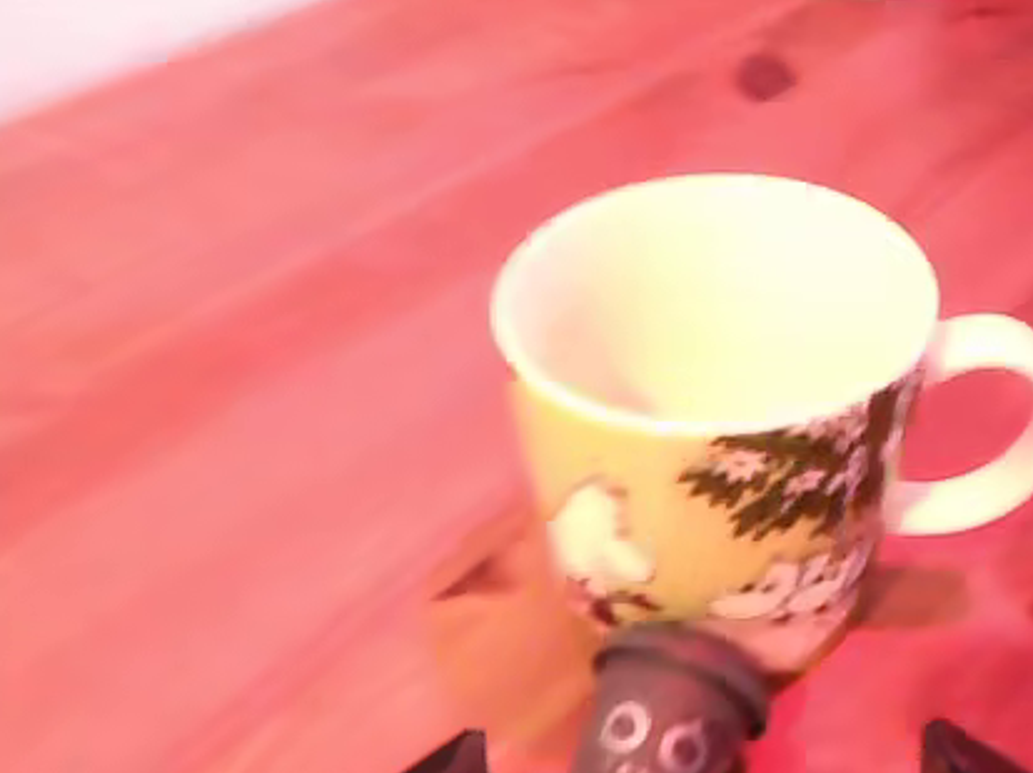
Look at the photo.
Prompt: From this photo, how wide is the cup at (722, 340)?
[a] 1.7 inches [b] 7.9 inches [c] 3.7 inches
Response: c

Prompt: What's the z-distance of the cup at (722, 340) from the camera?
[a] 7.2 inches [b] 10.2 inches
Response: b

